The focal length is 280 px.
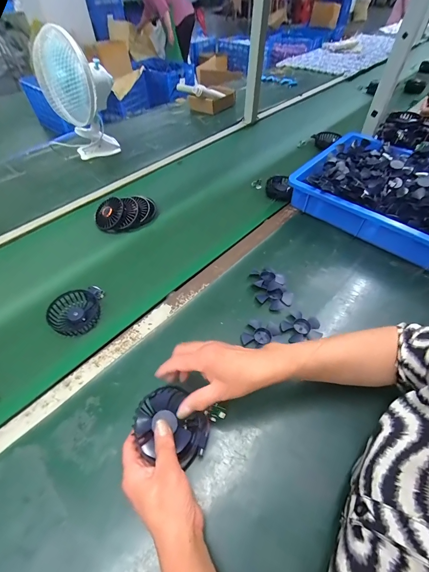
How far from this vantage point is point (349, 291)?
568 mm

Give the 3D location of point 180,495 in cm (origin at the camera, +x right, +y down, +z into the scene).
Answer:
(-3.6, 22.1, 29.2)

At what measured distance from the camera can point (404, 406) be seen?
0.296 meters

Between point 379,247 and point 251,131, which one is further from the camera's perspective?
point 251,131

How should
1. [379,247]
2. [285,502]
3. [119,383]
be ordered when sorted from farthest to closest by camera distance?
1. [379,247]
2. [119,383]
3. [285,502]

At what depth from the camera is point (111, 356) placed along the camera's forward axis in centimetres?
46.9

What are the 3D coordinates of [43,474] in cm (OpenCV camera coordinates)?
(-22.3, 24.6, 36.2)

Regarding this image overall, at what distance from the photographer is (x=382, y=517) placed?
24.0 centimetres

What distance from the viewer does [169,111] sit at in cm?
119.9

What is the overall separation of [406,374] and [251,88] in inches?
43.12

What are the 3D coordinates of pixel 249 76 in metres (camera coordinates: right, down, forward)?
(0.131, -0.776, 1.028)

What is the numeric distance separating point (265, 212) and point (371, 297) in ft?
1.138

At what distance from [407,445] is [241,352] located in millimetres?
183

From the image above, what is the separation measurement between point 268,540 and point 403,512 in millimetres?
171

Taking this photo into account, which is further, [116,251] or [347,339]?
[116,251]

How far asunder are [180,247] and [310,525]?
0.569 metres

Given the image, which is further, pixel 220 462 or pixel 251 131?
pixel 251 131

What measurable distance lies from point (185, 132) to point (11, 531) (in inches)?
48.30

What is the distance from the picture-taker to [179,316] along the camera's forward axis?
50.3cm

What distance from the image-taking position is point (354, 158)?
2.466ft

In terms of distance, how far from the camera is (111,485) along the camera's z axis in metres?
0.359

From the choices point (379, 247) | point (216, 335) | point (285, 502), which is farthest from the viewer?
point (379, 247)

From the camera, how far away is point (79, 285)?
0.630 m
